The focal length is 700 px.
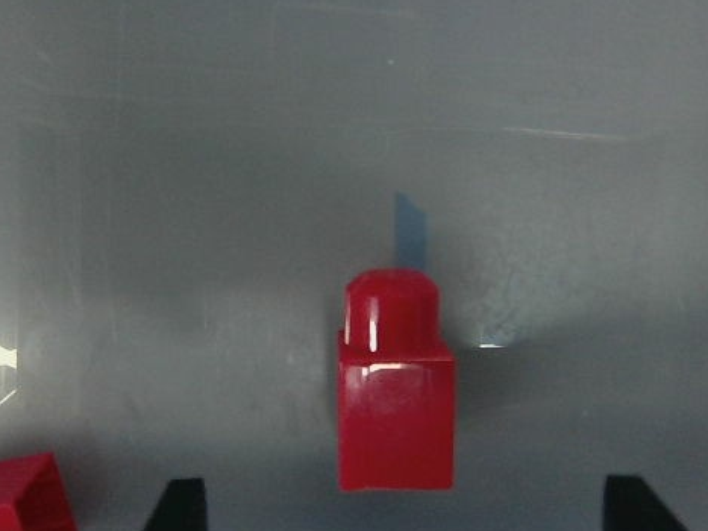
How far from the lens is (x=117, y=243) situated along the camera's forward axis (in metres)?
0.21

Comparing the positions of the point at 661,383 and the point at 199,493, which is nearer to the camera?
the point at 199,493

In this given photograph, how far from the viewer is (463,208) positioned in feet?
0.71

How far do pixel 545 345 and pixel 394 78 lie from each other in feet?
0.32

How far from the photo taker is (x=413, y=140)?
0.21 metres

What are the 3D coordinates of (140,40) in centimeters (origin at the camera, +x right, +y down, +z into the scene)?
(-6.3, -6.6, 20.3)

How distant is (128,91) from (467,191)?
0.348 ft

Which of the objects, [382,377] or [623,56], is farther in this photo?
[623,56]

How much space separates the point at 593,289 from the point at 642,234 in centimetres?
2.3

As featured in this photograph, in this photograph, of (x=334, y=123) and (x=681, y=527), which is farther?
(x=334, y=123)

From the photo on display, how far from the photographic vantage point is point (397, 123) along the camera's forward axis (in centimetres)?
21.0

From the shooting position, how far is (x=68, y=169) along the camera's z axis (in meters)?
0.21

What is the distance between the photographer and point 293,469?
22.9 cm

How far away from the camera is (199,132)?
0.683ft

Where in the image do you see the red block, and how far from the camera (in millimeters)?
[397,396], 188 millimeters

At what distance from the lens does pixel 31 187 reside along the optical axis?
209 millimetres

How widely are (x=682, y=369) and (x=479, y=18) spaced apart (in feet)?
0.42

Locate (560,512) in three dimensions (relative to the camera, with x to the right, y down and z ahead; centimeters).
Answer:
(6.8, 8.2, 23.6)
